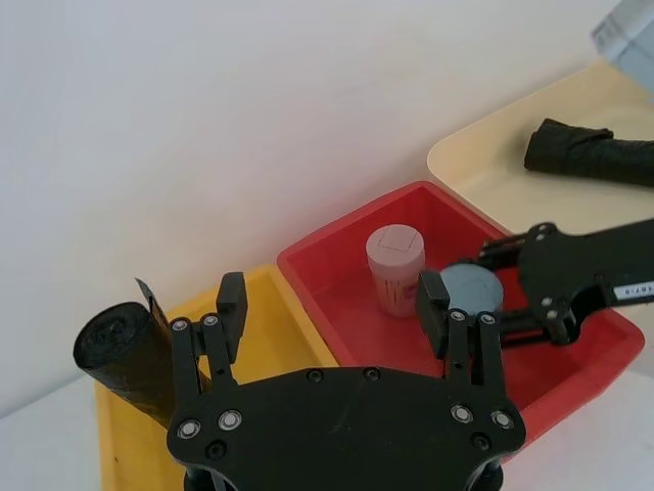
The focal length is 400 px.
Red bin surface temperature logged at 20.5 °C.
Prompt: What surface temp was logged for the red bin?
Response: The red bin's surface temperature was logged at 20.5 °C.

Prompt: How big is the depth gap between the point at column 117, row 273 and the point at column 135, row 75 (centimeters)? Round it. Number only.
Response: 8

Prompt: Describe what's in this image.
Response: A black two-fingered gripper is in front of yellow, red and cream bins holding black rolls and small containers, with another black robot arm reaching in from the right.

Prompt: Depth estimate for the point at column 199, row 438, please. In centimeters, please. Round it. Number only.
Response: 9

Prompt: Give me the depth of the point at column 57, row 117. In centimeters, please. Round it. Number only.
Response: 30

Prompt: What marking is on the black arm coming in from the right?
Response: A small white label with printed characters

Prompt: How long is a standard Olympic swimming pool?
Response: 50 metres

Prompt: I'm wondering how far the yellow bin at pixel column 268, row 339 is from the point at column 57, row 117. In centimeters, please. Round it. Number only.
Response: 26

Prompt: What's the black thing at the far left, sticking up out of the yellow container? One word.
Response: Roll

